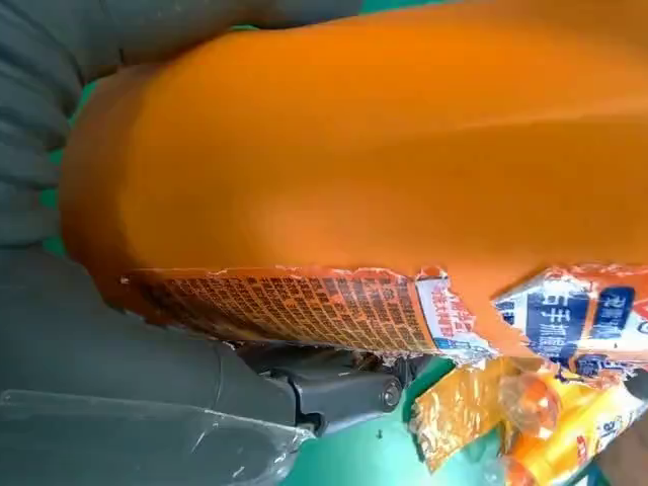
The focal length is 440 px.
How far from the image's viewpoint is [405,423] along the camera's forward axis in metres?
0.395

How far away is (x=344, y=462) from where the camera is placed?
375 mm

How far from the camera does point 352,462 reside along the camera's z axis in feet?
1.246

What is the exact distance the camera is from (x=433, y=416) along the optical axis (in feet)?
1.300

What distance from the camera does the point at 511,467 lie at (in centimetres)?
46.6

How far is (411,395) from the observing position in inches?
15.06

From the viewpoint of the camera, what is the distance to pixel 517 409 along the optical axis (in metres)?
0.406

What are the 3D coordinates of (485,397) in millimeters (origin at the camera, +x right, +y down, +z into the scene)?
(163, 156, 427)

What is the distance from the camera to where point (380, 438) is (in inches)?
15.17

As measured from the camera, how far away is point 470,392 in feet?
1.348
